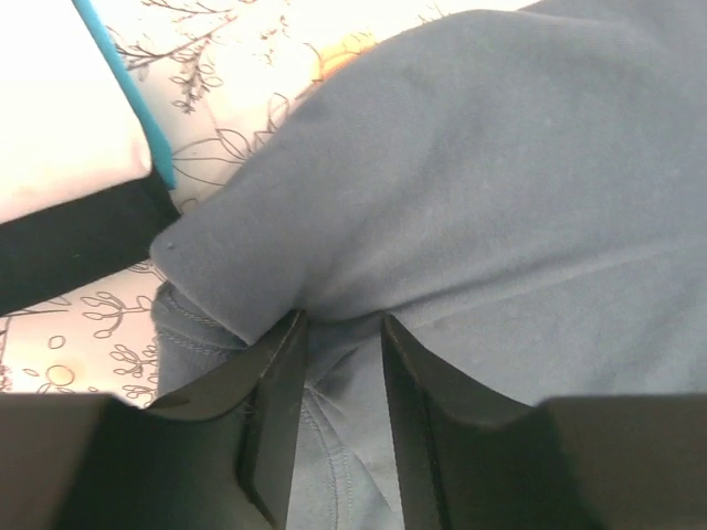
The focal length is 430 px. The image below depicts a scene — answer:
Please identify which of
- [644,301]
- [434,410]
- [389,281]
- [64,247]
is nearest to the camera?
[434,410]

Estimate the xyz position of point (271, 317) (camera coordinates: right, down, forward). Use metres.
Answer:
(-0.022, 0.014, 0.130)

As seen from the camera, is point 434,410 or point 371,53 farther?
point 371,53

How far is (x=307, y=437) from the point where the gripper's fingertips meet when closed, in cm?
4.8

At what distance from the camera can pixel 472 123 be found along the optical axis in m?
0.128

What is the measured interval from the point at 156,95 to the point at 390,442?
0.469 feet

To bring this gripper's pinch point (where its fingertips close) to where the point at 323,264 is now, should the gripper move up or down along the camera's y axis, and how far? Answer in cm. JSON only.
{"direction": "up", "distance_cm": 1.9}

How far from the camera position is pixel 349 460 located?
170 millimetres

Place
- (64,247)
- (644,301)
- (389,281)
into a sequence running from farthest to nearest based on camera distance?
1. (644,301)
2. (389,281)
3. (64,247)

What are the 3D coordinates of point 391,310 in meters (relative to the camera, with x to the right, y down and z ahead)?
(0.016, 0.014, 0.146)

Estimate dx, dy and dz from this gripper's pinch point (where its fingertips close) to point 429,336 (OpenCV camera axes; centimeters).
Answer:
(3.2, 0.6, 0.6)

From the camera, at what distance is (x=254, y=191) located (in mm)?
118

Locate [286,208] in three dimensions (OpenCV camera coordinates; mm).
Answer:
(-16, -17, 121)

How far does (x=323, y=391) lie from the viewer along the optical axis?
0.156 metres

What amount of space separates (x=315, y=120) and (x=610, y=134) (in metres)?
0.094

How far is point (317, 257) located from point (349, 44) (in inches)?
2.42

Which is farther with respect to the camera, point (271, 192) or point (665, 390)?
point (665, 390)

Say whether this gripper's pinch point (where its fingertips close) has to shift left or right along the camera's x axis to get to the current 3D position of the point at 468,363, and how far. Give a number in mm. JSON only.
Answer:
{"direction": "right", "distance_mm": 48}

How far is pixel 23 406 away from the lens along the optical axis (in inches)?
1.29

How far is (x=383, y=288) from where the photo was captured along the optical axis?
0.141 m

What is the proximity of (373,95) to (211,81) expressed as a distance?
0.046 meters

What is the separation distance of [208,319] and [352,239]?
49mm

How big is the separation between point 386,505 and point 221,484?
0.147 metres

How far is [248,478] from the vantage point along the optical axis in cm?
7.4

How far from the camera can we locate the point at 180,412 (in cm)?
6.4

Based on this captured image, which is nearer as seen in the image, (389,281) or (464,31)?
(464,31)

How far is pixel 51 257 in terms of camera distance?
11.8 cm
